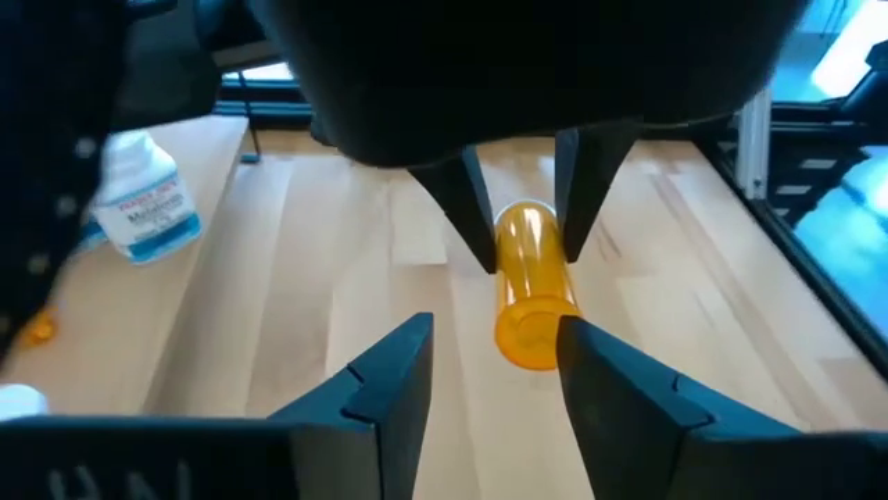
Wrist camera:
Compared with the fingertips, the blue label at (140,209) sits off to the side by 197 mm left.
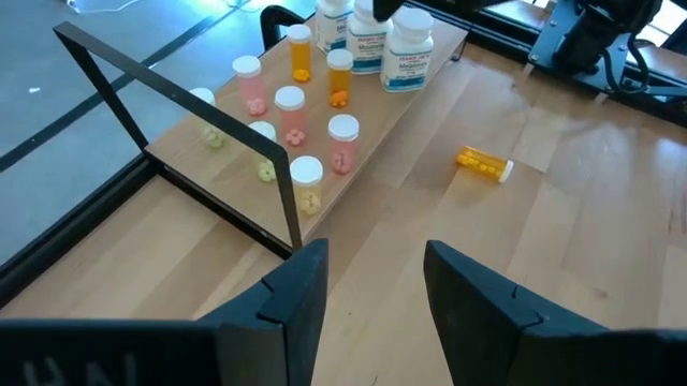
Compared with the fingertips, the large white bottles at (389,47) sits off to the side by 37 mm right.
